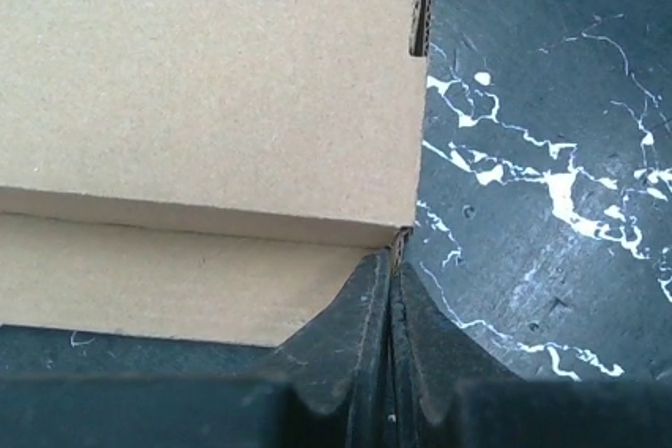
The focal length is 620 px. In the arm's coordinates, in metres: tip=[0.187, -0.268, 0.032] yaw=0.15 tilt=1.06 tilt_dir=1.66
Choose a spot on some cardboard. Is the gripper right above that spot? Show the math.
Cardboard: pixel (160, 7)
Going straight down, the gripper lands at: (382, 279)
Offset right in the picture ≈ -0.055 m
Offset up in the picture ≈ 0.059 m
Picture right, in the arm's axes = (cos(yaw), sin(yaw)) = (cos(0.15), sin(0.15)) = (0.989, 0.149)
Picture up, in the arm's axes = (-sin(yaw), cos(yaw)) = (-0.149, 0.989)
Move = offset right · picture right + offset up · picture up = -0.055 · (0.989, 0.149) + 0.059 · (-0.149, 0.989) = (-0.063, 0.050) m
Goal = tip + move = (0.187, -0.268) + (-0.063, 0.050) = (0.124, -0.218) m
Length of the move = √((-0.063)² + 0.050²) = 0.080 m
Lined up (within 0.02 m)? 0.080 ≥ 0.02, so no
